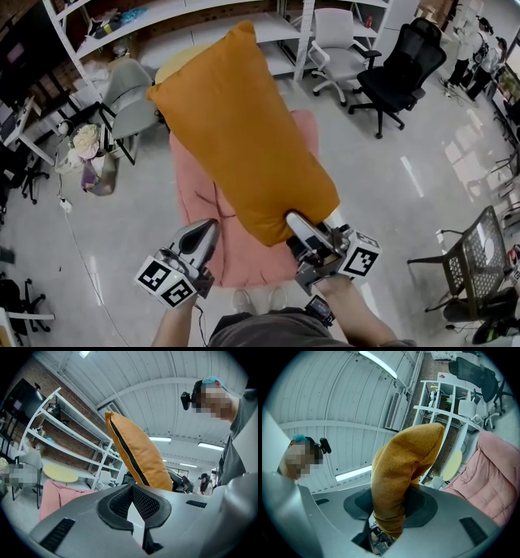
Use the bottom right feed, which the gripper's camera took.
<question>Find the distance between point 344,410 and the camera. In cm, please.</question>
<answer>106.6 centimeters, roughly.</answer>
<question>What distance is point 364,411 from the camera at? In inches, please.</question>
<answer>Around 56.7 inches.</answer>
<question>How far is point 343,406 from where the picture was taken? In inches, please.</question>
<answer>It's roughly 39.6 inches from the lens.</answer>
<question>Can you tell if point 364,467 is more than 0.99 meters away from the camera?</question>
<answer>Yes</answer>
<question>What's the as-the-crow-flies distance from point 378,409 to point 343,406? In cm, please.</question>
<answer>I get 104.6 centimeters.</answer>
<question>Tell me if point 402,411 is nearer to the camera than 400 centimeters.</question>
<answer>Yes</answer>
